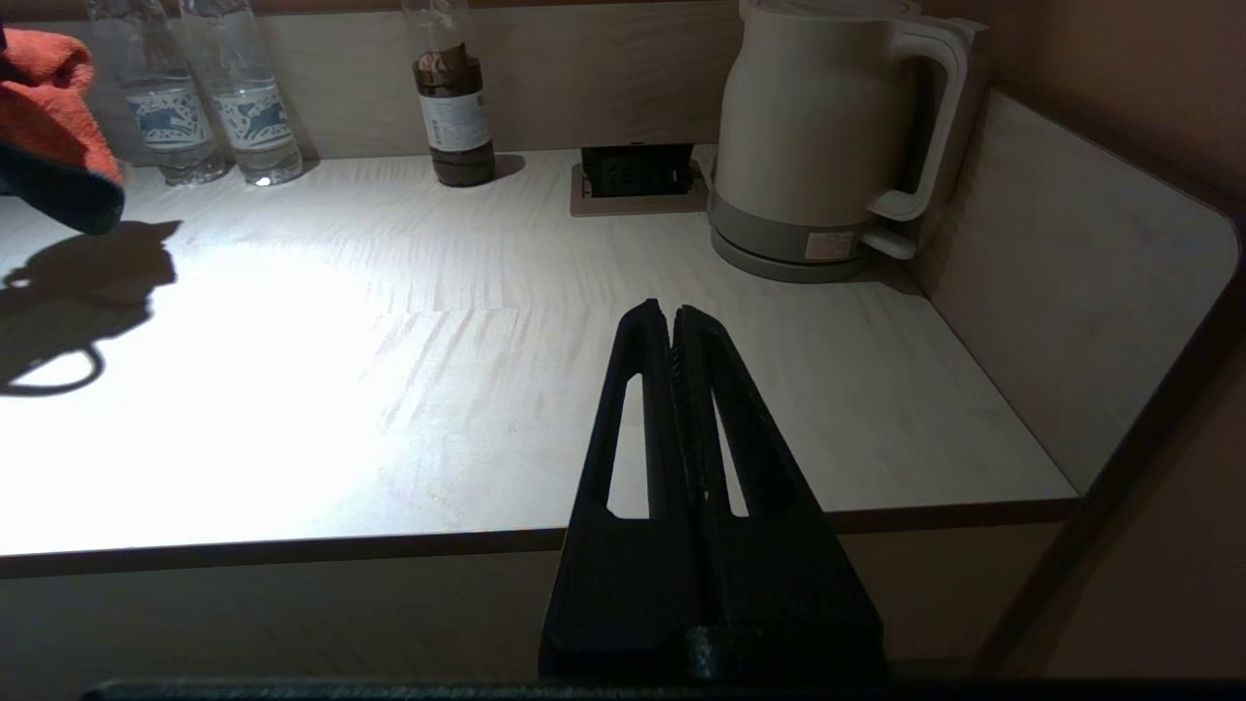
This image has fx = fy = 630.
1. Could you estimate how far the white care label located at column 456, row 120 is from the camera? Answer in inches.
24.0
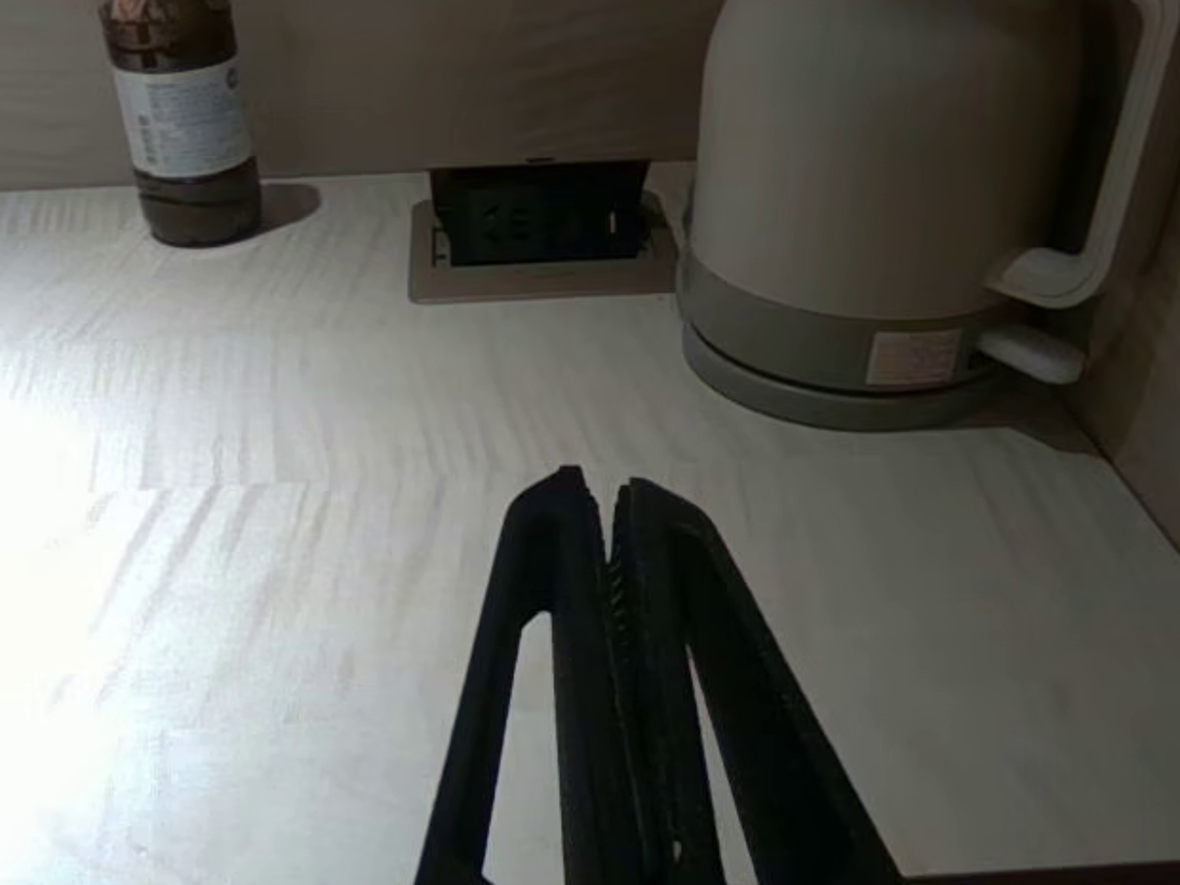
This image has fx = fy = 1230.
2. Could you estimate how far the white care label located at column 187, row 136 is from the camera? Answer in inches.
24.3
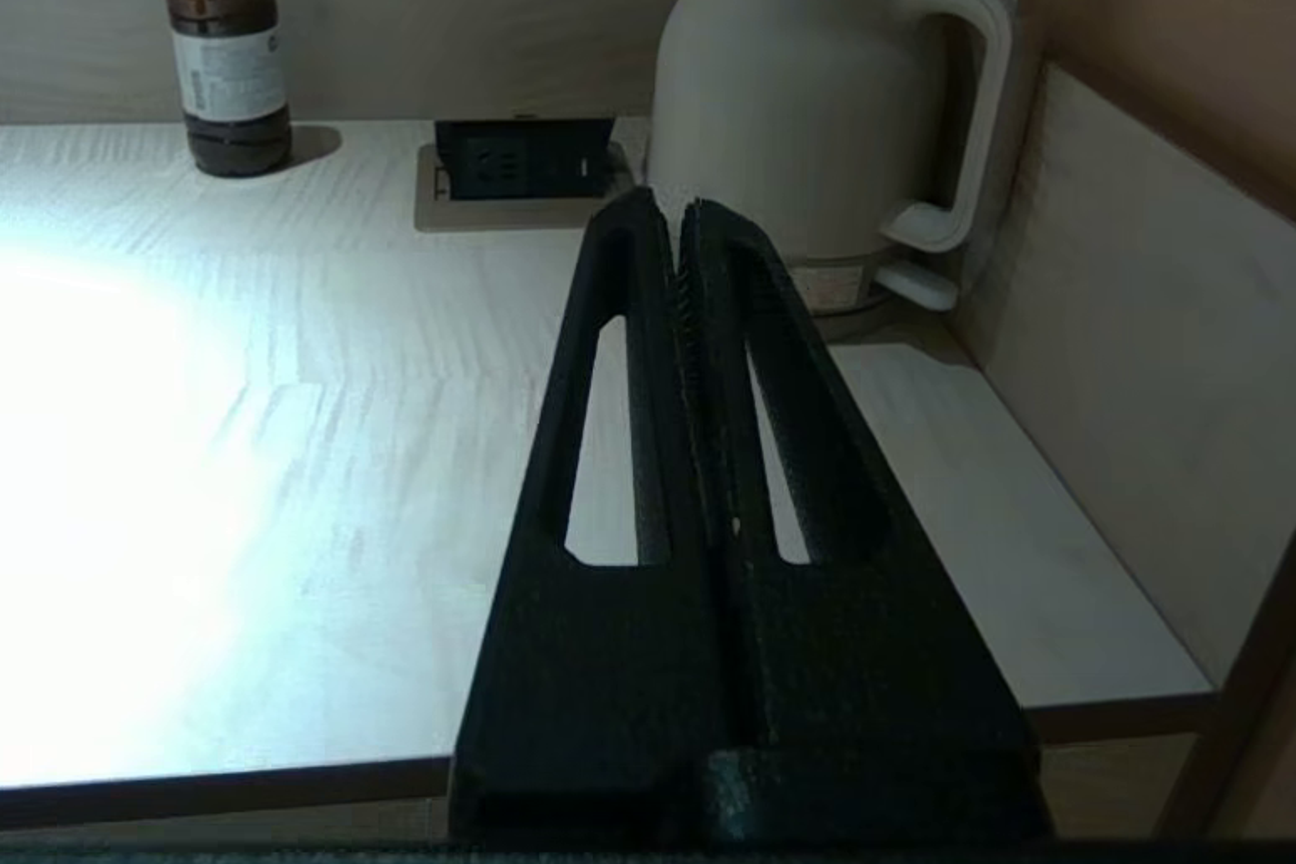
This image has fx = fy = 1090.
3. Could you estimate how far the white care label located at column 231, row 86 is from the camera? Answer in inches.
25.7
